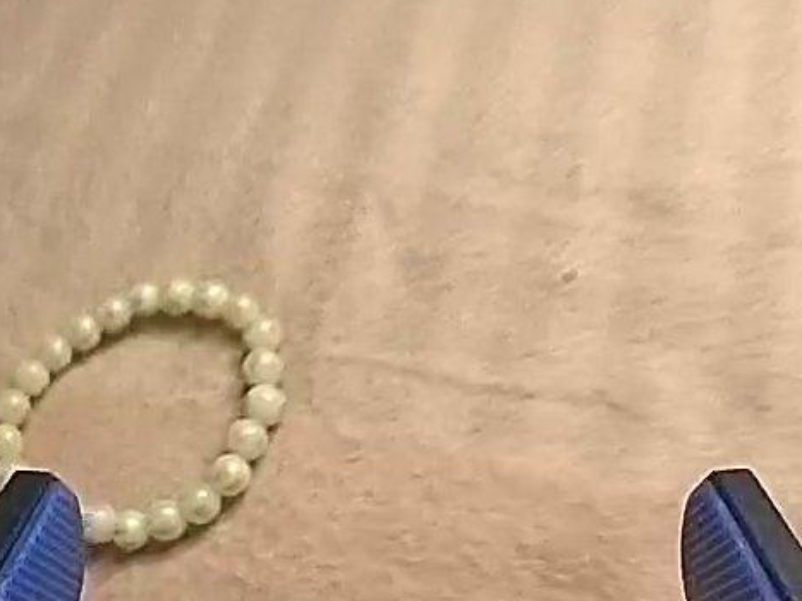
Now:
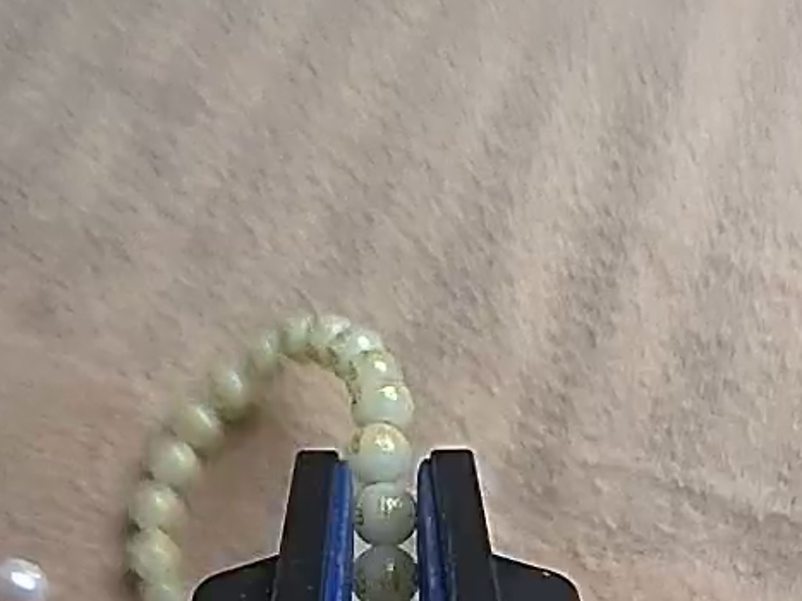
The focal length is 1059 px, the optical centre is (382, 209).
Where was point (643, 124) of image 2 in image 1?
[378, 100]
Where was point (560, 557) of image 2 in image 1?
[316, 430]
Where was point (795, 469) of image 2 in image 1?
[502, 348]
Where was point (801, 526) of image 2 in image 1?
[509, 392]
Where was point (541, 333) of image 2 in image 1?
[297, 269]
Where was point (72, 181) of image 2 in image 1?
out of view
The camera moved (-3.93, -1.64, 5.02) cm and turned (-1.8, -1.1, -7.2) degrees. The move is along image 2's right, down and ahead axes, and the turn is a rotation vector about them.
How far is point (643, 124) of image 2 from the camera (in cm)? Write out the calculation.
In image 1: (378, 100)
Lens distortion: small
Corrected for the turn = (378, 100) rotated by (1.8, 1.1, 7.2) degrees = (414, 68)
Disparity in x = 414 - 643 = -229 px
Pixels from centre = 414 - 382 = 32 px
Depth = (focal length × move right - pixels from centre × move ahead) / disparity = (1059 × (-3.93) - 32 × 5.02) / (-229) = (-4161.87 - 160.64) / (-229) = -4322.51 / (-229) = 18.9 cm
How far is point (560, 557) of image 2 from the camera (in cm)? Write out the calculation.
In image 1: (316, 430)
Lens distortion: too large to triangulate
Estimated depth ≈ 14.6 cm
